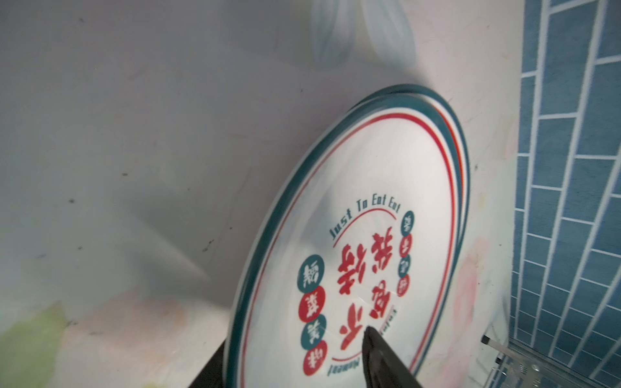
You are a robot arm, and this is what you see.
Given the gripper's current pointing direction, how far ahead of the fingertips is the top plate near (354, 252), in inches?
Around 1.7 inches to go.
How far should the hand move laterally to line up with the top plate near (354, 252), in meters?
Something like 0.031 meters right.
